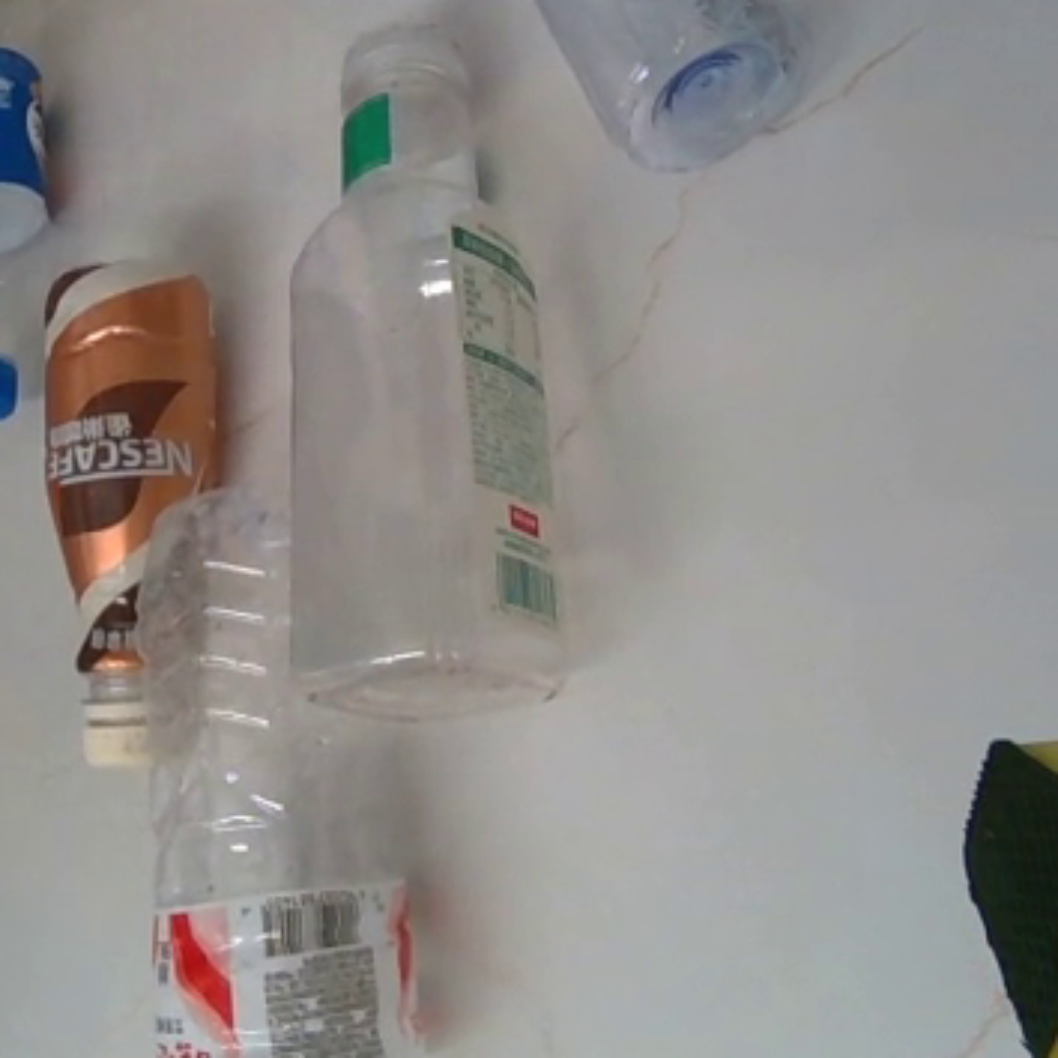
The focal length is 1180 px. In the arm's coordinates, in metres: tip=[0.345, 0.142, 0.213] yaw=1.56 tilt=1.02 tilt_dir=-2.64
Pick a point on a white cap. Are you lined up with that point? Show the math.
White cap: pixel (112, 724)
Where the gripper would land, going straight down: (1001, 826)
Error right in the image ≈ -0.252 m
Error up in the image ≈ 0.031 m
Image right, in the arm's axes = (cos(yaw), sin(yaw)) = (cos(1.56), sin(1.56)) = (0.011, 1.000)
Image up, in the arm's axes = (-sin(yaw), cos(yaw)) = (-1.000, 0.011)
Move = error right * image right + error up * image up = -0.252 * (0.011, 1.000) + 0.031 * (-1.000, 0.011) = (-0.034, -0.252) m
Target = tip + move = (0.345, 0.142) + (-0.034, -0.252) = (0.311, -0.110) m
Distance to move = sqrt((-0.034)^2 + (-0.252)^2) = 0.254 m
Lined up (within 0.02 m)? 0.254 >= 0.02, so no
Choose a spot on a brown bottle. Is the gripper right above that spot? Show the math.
Brown bottle: pixel (132, 336)
Where the gripper would land, going straight down: (1001, 826)
Error right in the image ≈ -0.229 m
Error up in the image ≈ 0.153 m
Image right, in the arm's axes = (cos(yaw), sin(yaw)) = (cos(1.56), sin(1.56)) = (0.011, 1.000)
Image up, in the arm's axes = (-sin(yaw), cos(yaw)) = (-1.000, 0.011)
Move = error right * image right + error up * image up = -0.229 * (0.011, 1.000) + 0.153 * (-1.000, 0.011) = (-0.156, -0.227) m
Target = tip + move = (0.345, 0.142) + (-0.156, -0.227) = (0.189, -0.085) m
Distance to move = sqrt((-0.156)^2 + (-0.227)^2) = 0.275 m
Lined up (within 0.02 m)? 0.275 >= 0.02, so no
